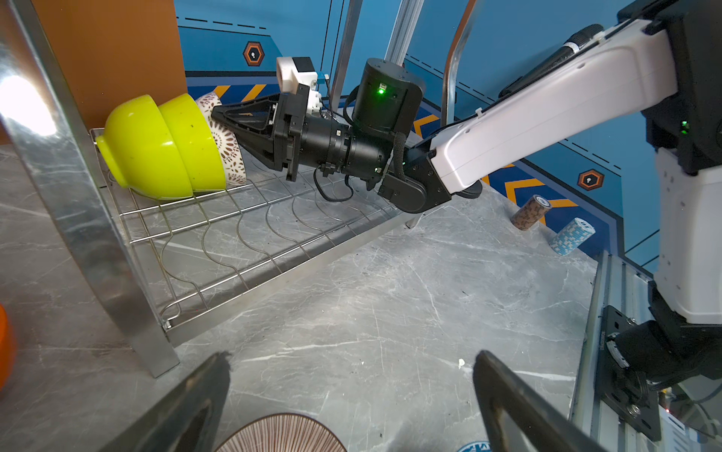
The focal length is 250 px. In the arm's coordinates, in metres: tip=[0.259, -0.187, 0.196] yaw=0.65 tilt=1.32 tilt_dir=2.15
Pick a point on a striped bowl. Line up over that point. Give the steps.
Striped bowl: at (281, 435)
Spot straight below the gripper: (303, 439)
Offset right in the image ≈ -0.016 m
Offset up in the image ≈ 0.002 m
Image right, in the arm's axes = (cos(yaw), sin(yaw)) = (cos(0.65), sin(0.65)) = (0.796, 0.605)
Image up, in the arm's axes = (-sin(yaw), cos(yaw)) = (-0.605, 0.796)
Move = offset right × image right + offset up × image up = -0.016 × (0.796, 0.605) + 0.002 × (-0.605, 0.796) = (-0.014, -0.008) m
Goal = tip + move = (0.259, -0.187) + (-0.014, -0.008) = (0.245, -0.195) m
Length of the move = √((-0.014)² + (-0.008)²) = 0.016 m
Lined up to begin with (within 0.02 m)? 0.016 < 0.02, so yes
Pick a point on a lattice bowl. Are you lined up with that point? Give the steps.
Lattice bowl: at (228, 152)
Spot straight below the gripper: (303, 439)
Offset right in the image ≈ -0.129 m
Offset up in the image ≈ 0.232 m
Image right, in the arm's axes = (cos(yaw), sin(yaw)) = (cos(0.65), sin(0.65)) = (0.796, 0.605)
Image up, in the arm's axes = (-sin(yaw), cos(yaw)) = (-0.605, 0.796)
Move = offset right × image right + offset up × image up = -0.129 × (0.796, 0.605) + 0.232 × (-0.605, 0.796) = (-0.243, 0.107) m
Goal = tip + move = (0.259, -0.187) + (-0.243, 0.107) = (0.016, -0.080) m
Length of the move = √((-0.243)² + 0.107²) = 0.266 m
Lined up (within 0.02 m)? 0.266 ≥ 0.02, so no
